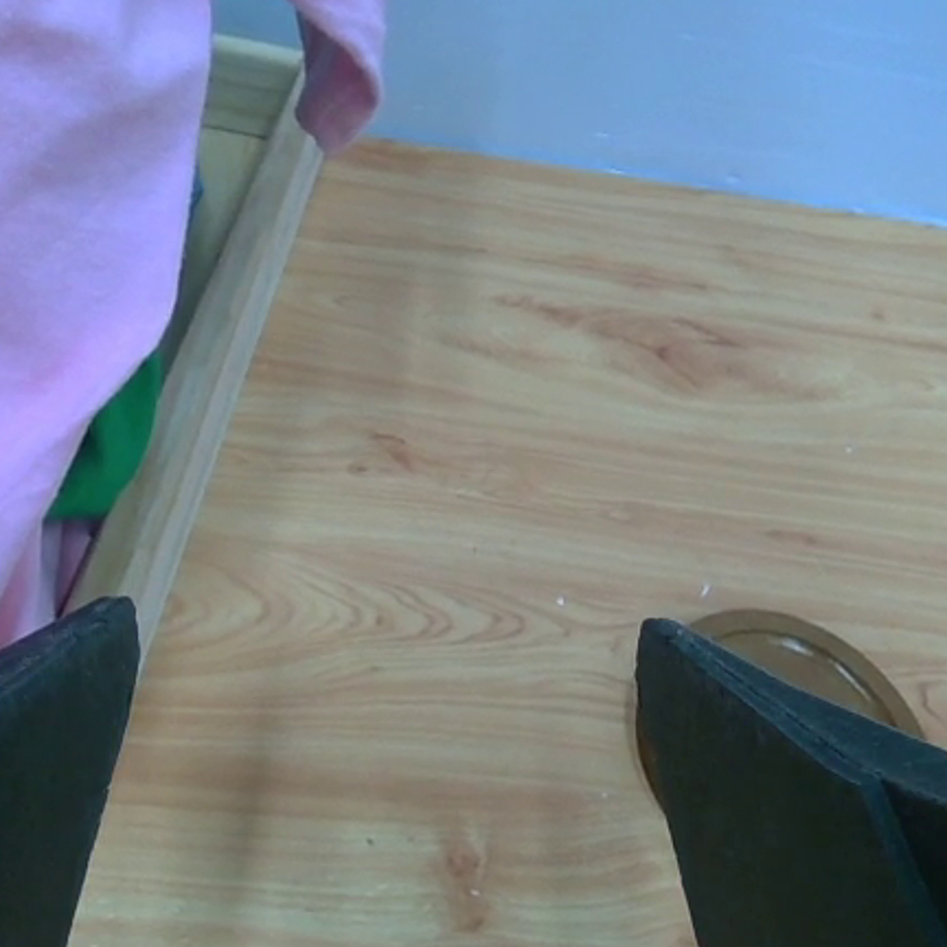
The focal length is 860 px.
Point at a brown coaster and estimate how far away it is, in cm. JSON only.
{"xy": [792, 647], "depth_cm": 33.6}
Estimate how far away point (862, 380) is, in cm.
44.6
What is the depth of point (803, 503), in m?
0.392
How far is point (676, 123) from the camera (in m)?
0.505
